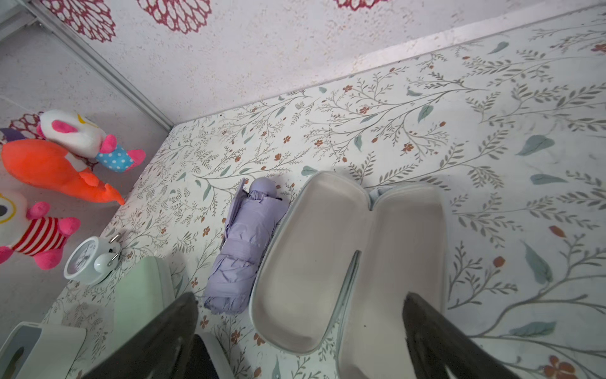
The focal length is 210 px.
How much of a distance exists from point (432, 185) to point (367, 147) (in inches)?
4.02

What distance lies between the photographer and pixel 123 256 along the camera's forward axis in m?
0.45

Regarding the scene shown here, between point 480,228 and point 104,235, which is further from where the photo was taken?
point 104,235

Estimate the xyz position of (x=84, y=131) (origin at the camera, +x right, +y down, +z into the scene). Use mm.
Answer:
(-521, -121, 509)

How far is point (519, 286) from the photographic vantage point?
0.17 metres

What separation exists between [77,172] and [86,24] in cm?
35.3

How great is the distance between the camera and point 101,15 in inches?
19.77

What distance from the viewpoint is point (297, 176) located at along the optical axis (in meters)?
0.35

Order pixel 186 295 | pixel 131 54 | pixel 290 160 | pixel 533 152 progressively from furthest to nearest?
pixel 131 54 > pixel 290 160 > pixel 533 152 > pixel 186 295

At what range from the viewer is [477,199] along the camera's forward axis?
0.22 m

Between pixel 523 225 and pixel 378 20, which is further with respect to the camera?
pixel 378 20

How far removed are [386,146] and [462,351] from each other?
10.44 inches

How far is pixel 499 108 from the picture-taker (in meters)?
0.26

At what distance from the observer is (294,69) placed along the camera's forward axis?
493 millimetres

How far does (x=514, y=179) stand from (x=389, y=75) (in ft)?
0.80

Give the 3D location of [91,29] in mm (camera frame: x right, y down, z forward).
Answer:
(-539, -375, 543)

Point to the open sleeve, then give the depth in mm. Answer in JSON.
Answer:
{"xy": [311, 262], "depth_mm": 239}

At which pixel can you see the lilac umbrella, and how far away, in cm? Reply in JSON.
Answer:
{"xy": [243, 249], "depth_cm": 26.3}

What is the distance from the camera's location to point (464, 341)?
67 millimetres
